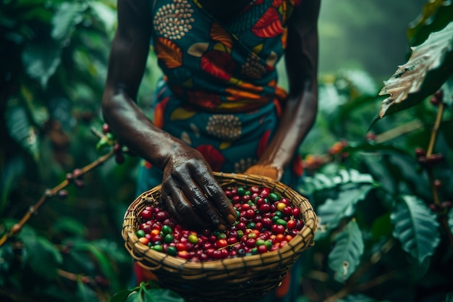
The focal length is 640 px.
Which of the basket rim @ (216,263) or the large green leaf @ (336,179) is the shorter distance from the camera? The basket rim.
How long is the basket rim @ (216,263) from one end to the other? 28.2 centimeters.
